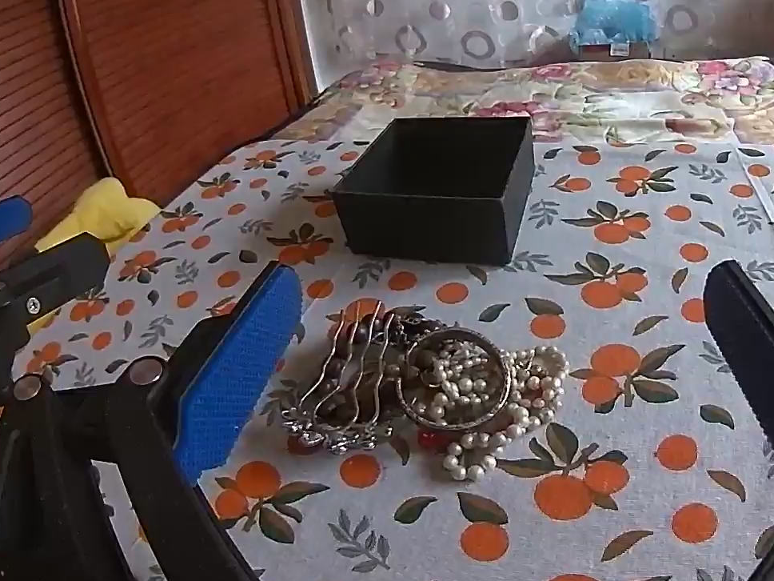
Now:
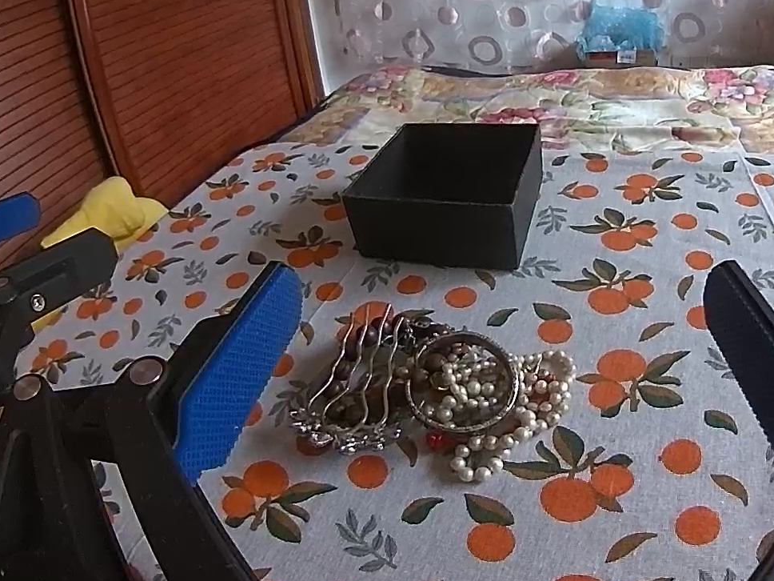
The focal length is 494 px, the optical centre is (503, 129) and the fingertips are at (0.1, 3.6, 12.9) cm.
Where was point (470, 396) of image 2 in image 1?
[462, 393]
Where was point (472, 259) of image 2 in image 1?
[463, 254]
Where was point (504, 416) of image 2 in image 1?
[496, 413]
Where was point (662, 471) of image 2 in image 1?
[657, 468]
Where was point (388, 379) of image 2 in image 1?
[380, 377]
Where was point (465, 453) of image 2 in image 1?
[458, 451]
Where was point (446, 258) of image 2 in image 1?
[437, 253]
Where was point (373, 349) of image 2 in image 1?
[363, 346]
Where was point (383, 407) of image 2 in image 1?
[374, 405]
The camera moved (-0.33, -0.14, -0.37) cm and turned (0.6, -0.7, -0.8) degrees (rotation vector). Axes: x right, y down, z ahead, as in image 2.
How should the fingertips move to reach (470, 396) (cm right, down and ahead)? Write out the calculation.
Match in image 1: (462, 393)
Lens distortion: too large to triangulate
Estimated depth ≈ 22.9 cm
Right of the camera ≈ -1.7 cm
Down from the camera ≈ 13.8 cm
From the fingertips = (right, down, depth) − fingertips = (-1.7, 13.8, 22.9) − (0.1, 3.6, 12.9) = (-1.8, 10.2, 10.0) cm
Is that point where the fingertips would close? no
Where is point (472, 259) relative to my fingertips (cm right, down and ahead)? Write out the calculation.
Match in image 1: (463, 254)
Lens distortion: small
Without the rotation = (463, 254) rotated by (-0.6, 0.7, 0.8) degrees = (467, 259)
Shift in x = 467 − 472 = -5 px, too small to triangulate
Estimated depth ≈ 34.0 cm
Right of the camera ≈ -2.2 cm
Down from the camera ≈ 9.2 cm
From the fingertips = (right, down, depth) − fingertips = (-2.2, 9.2, 34.0) − (0.1, 3.6, 12.9) = (-2.3, 5.6, 21.1) cm
Is that point where the fingertips would close? no
